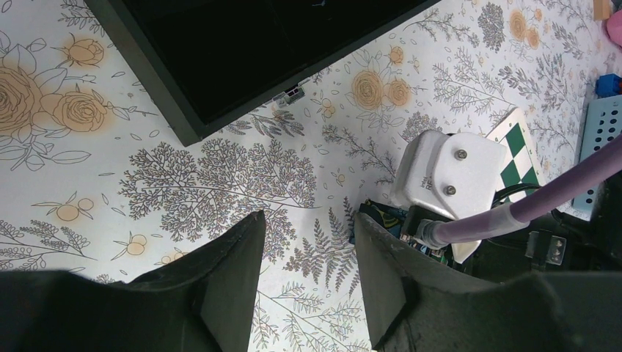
<question>how much further is the spot at pixel (516, 73) than the spot at pixel (108, 84) from the cam
Give it in m. Answer in a sentence.</question>
<answer>The range offset of the spot at pixel (516, 73) beyond the spot at pixel (108, 84) is 0.225 metres.</answer>
<question>In this image, which is closer: the spot at pixel (202, 220) or the spot at pixel (455, 248)? Answer in a sentence.</question>
<answer>In the depth comparison of the spot at pixel (202, 220) and the spot at pixel (455, 248), the closer one is the spot at pixel (455, 248).</answer>
<question>What's the distance from my viewpoint to the spot at pixel (94, 241) (m)? Answer in a sentence.</question>
<answer>In camera coordinates, the spot at pixel (94, 241) has a depth of 0.212 metres.</answer>
<question>Looking from the camera, how much further away is the spot at pixel (496, 21) than the spot at pixel (129, 21) (m)? Answer in a sentence.</question>
<answer>Relative to the camera, the spot at pixel (496, 21) is deeper than the spot at pixel (129, 21) by 0.260 metres.</answer>
<question>Estimate the real-world distance between the spot at pixel (94, 241) and the spot at pixel (129, 21). Give it in m. Answer in a sentence.</question>
<answer>The segment joining the spot at pixel (94, 241) and the spot at pixel (129, 21) has a length of 0.146 metres.</answer>
